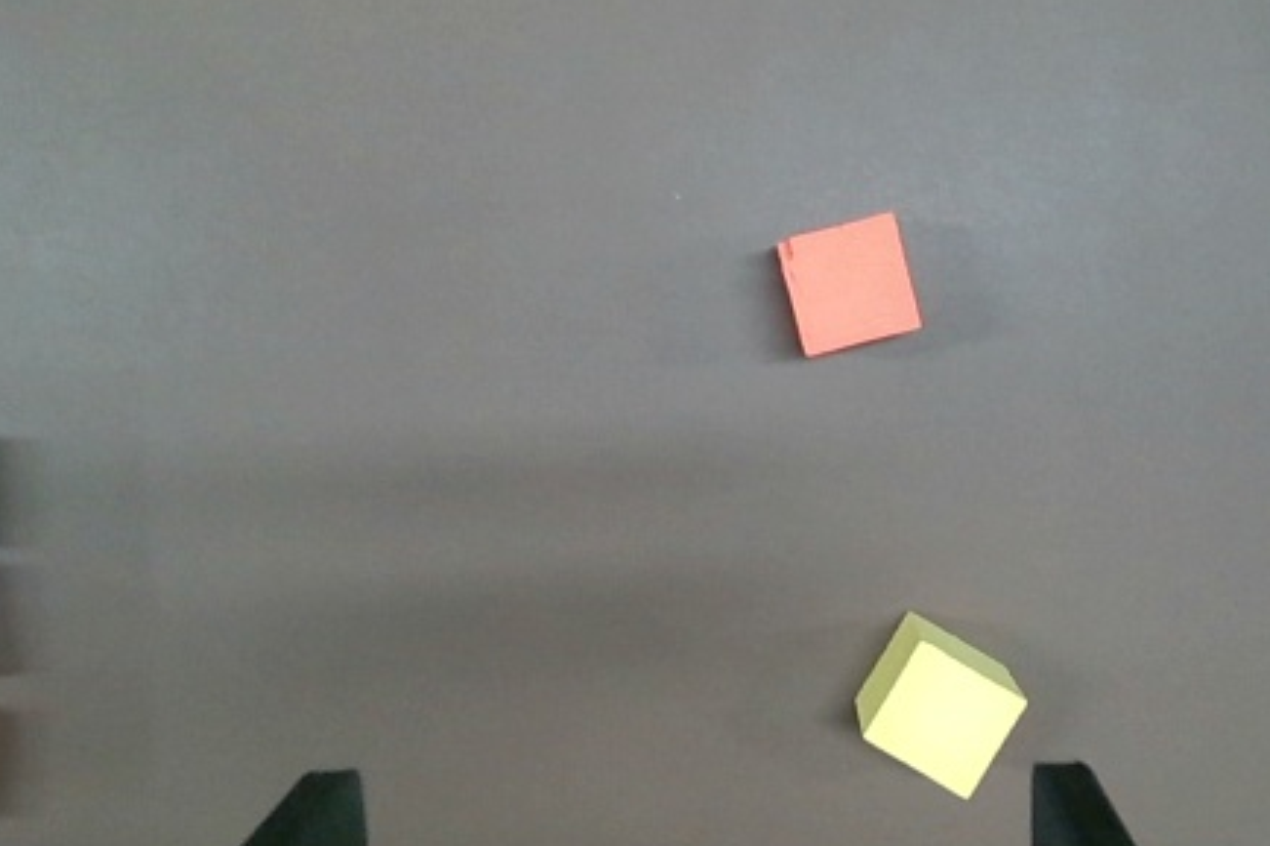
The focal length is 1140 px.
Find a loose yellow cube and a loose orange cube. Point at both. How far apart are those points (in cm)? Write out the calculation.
Loose yellow cube: at (940, 706), depth ≈ 57.1 cm
Loose orange cube: at (847, 288), depth ≈ 55.5 cm
Difference in the image plane ≈ 21.6 cm
Depth difference = 57.1 − 55.5 = 1.6 cm
Distance = √(difference in the image plane² + depth difference²) = √(21.6² + 1.6²) = 21.7 cm
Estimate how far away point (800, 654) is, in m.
0.629
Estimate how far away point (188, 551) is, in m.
0.623
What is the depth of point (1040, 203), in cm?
61.6
